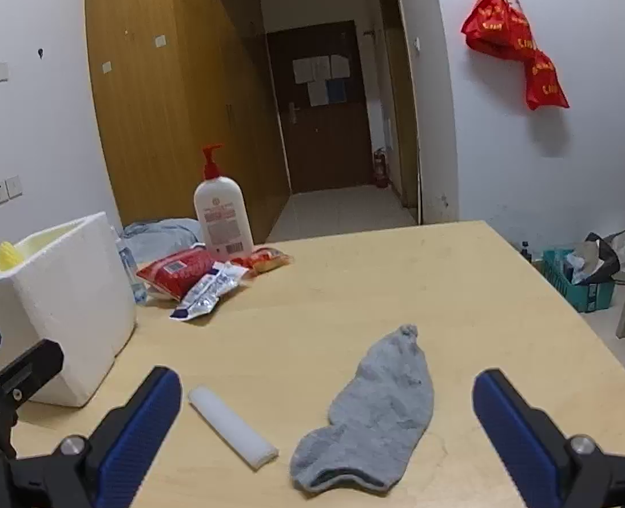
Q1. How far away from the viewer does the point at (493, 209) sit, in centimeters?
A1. 159.0 centimeters.

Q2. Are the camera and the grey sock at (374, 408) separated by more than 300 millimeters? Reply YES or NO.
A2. NO.

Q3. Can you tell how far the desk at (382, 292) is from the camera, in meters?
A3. 0.430 meters.

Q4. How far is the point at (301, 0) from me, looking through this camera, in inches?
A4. 134.2 inches.

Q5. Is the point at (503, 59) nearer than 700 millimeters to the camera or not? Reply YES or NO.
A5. NO.

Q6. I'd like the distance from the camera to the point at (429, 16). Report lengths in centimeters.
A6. 142.7 centimeters.

